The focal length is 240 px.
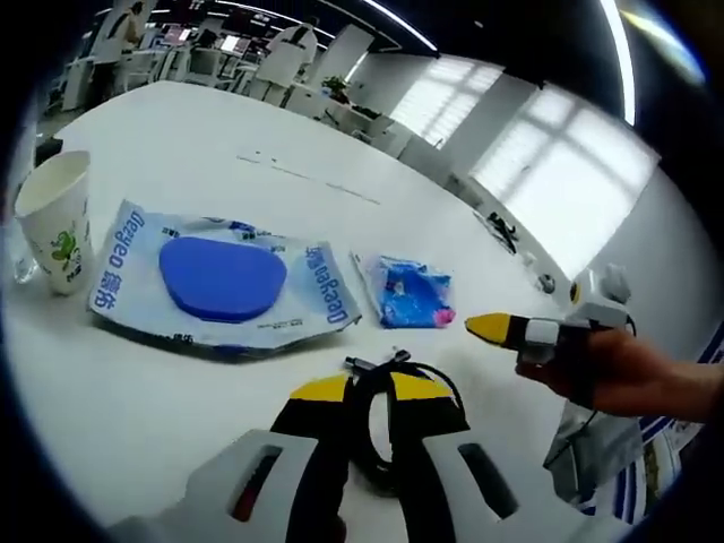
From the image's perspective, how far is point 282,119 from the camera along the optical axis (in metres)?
0.590

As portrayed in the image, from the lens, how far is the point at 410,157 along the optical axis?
174.4cm

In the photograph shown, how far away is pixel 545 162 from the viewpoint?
190.2 centimetres

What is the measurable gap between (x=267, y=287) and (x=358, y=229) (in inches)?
7.90

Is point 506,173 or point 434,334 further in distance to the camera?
point 506,173

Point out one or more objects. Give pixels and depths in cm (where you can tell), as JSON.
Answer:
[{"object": "white table", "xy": [226, 148], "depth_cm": 30.7}, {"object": "black cable", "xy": [378, 477]}, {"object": "white paper cup", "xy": [55, 221]}, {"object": "grey plastic bag", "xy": [589, 454]}, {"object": "small blue tissue pack", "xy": [408, 292], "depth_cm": 29.6}]

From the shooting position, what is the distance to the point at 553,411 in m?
0.312

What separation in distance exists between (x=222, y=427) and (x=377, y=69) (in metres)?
6.569

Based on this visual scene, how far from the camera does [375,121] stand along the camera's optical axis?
2.913 metres

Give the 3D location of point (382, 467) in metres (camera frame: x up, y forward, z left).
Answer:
(-0.138, 0.125, -0.009)

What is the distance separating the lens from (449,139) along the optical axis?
2.931 m

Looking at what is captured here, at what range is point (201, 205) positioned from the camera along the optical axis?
8.02 inches

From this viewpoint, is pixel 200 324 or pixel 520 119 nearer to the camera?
pixel 200 324

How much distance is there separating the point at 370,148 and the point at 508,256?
0.840 metres

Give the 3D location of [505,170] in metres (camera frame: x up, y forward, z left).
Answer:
(1.165, 2.306, -1.573)

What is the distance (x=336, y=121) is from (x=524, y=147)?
8.146 feet

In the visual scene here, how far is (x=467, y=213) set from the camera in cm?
118.9

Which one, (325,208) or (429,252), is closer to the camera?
(325,208)
